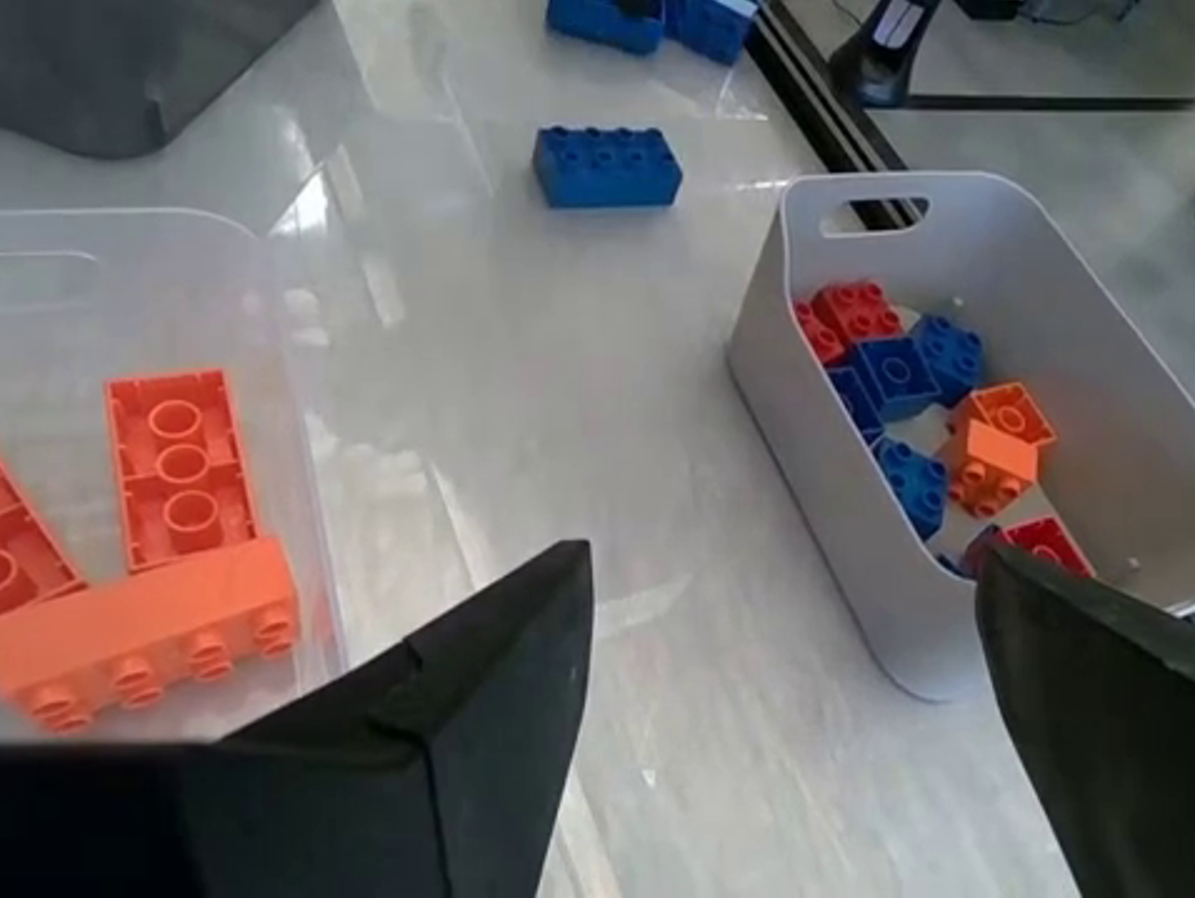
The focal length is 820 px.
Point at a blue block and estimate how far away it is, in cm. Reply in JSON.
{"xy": [606, 168], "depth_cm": 37.4}
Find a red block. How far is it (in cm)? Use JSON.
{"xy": [856, 311], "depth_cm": 36.5}
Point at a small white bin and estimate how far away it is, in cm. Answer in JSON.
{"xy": [1161, 501], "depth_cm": 32.4}
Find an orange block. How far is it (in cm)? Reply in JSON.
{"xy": [88, 651], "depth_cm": 18.4}
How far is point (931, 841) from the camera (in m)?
0.269
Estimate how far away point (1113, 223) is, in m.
2.238
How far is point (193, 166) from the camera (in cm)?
32.3
